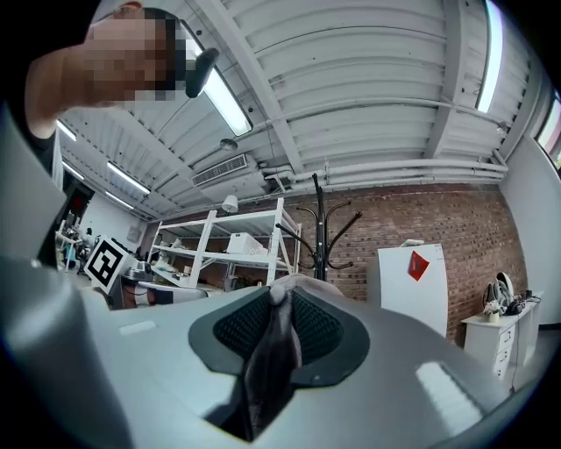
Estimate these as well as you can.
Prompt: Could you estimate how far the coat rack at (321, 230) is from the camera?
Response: 56.1 cm.

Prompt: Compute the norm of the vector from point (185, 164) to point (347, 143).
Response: 236.8 cm.

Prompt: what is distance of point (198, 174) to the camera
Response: 194.5 cm.

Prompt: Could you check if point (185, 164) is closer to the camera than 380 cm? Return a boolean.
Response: True

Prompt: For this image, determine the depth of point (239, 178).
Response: 181.6 cm.

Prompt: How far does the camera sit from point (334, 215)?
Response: 163.0 cm.

